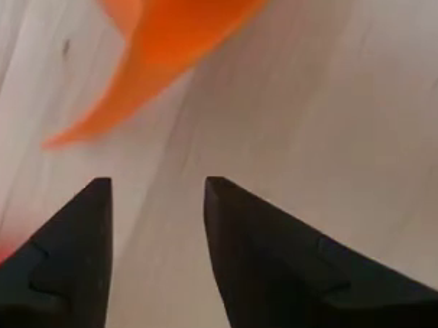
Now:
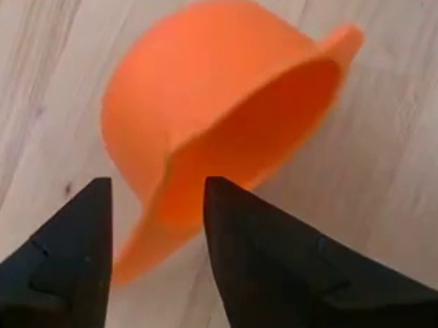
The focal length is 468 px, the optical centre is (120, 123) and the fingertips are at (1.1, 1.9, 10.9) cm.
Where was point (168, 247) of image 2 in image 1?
[148, 92]
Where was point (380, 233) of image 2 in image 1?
[331, 72]
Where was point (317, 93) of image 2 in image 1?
out of view
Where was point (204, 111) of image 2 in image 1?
out of view
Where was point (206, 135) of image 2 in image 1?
out of view
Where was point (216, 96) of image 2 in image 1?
out of view
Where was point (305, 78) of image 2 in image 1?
out of view
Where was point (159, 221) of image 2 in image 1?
[139, 63]
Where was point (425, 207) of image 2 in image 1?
[369, 46]
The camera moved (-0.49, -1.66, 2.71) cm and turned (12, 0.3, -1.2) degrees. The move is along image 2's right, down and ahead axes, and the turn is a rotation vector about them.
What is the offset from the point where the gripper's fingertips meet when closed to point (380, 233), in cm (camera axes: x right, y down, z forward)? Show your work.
In image 1: (331, 72)
Lens distortion: small
Without the rotation = (331, 72) rotated by (-12, -0.3, 1.2) degrees = (328, 175)
Shift in y = 175 - 233 = -58 px
Pixels from centre = 175 - 123 = 52 px
Depth = (focal length · move down - pixels from centre · move ahead) / shift = (468 · (-1.66) - 52 · 2.71) / (-58) = (-776.88 - 140.92) / (-58) = -917.8 / (-58) = 15.8 cm
Right of the camera = (x - centre x) · depth / focal length = (380 - 120) · 15.8 / 468 = 8.8 cm
Down from the camera = (y - centre y) · depth / focal length = (233 - 123) · 15.8 / 468 = 3.7 cm
From the fingertips = (right, down, depth) - fingertips = (8.8, 3.7, 15.8) - (1.1, 1.9, 10.9) = (7.7, 1.8, 4.9) cm
Would the fingertips close on that exact spot? no
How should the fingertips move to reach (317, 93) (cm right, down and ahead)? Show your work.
In image 1: out of view, so can't triangulate
Depth ≈ 13.9 cm
Right of the camera = (x - centre x) · depth / focal length = (317 - 120) · 13.9 / 468 = 5.9 cm
Down from the camera = (y - centre y) · depth / focal length = (93 - 123) · 13.9 / 468 = -0.9 cm
From the fingertips = (right, down, depth) - fingertips = (5.9, -0.9, 13.9) - (1.1, 1.9, 10.9) = (4.8, -2.8, 3.0) cm
Would the fingertips close on that exact spot? no
